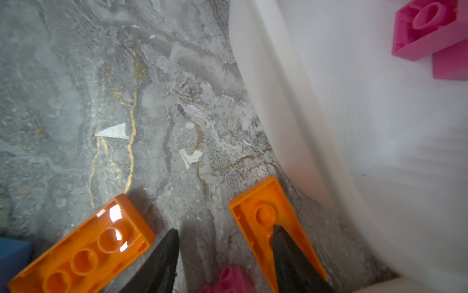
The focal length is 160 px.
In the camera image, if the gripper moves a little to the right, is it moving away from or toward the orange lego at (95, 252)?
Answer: away from
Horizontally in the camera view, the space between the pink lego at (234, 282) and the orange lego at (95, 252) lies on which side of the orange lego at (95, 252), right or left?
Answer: right
